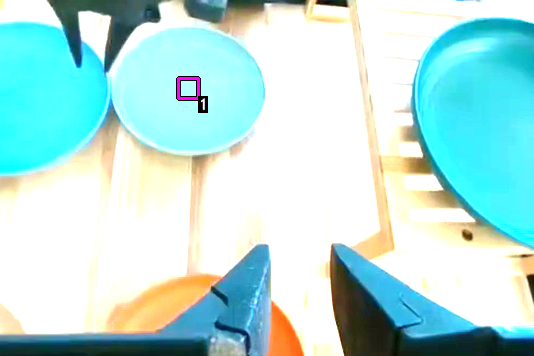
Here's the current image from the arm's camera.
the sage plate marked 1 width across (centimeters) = 19
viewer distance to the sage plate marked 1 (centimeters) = 45
